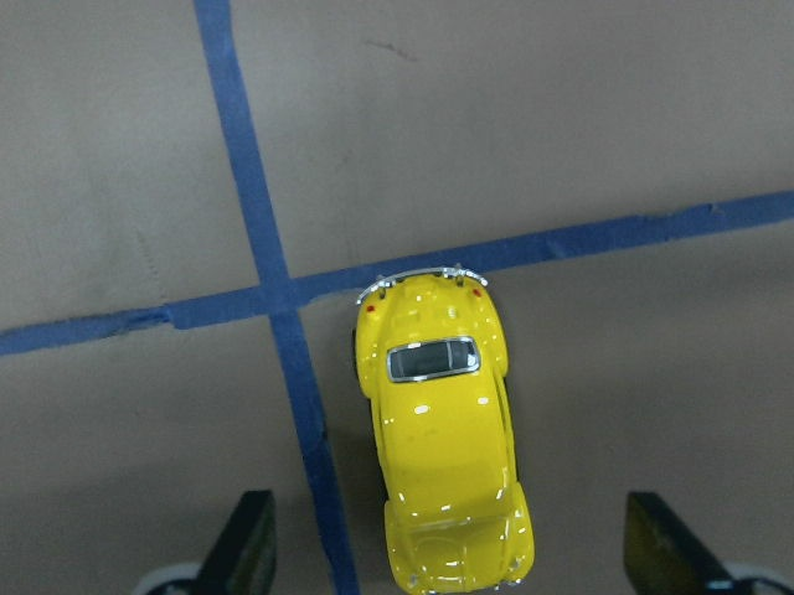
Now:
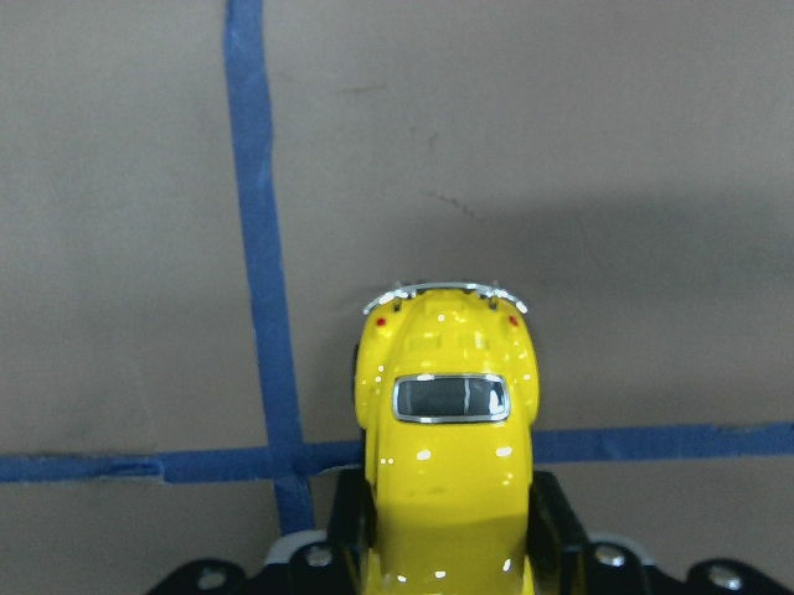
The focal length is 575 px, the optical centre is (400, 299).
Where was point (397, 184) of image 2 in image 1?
[340, 35]
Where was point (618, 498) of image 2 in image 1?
[567, 294]
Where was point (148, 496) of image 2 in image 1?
[162, 344]
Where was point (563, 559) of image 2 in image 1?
on the gripper
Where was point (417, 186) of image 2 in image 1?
[357, 35]
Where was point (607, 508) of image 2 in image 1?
[559, 304]
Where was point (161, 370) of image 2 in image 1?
[161, 227]
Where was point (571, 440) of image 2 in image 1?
[519, 246]
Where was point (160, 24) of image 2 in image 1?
out of view
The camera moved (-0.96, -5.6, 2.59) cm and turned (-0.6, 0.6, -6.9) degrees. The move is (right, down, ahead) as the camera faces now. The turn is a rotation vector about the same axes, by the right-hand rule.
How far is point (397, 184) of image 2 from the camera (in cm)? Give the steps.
Match in image 1: (340, 35)
Lens distortion: small
Corrected for the turn = (340, 35) rotated by (0.6, -0.6, 6.9) degrees = (366, 22)
Disparity in y = 22 − 184 = -162 px
Pixels from centre = 22 − 299 = -277 px
Depth = (focal length × move down − pixels from centre × move ahead) ÷ disparity = (575 × (-5.6) − (-277) × 2.59) ÷ (-162) = (-3220 − (-717.43)) ÷ (-162) = -2502.57 ÷ (-162) = 15.4 cm
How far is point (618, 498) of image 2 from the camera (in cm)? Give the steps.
Match in image 1: (567, 294)
Lens distortion: small
Corrected for the turn = (567, 294) rotated by (0.6, -0.6, 6.9) degrees = (560, 308)
Disparity in y = 308 − 498 = -190 px
Pixels from centre = 308 − 299 = 9 px
Depth = (focal length × move down − pixels from centre × move ahead) ÷ disparity = (575 × (-5.6) − 9 × 2.59) ÷ (-190) = (-3220 − 23.31) ÷ (-190) = -3243.31 ÷ (-190) = 17.1 cm
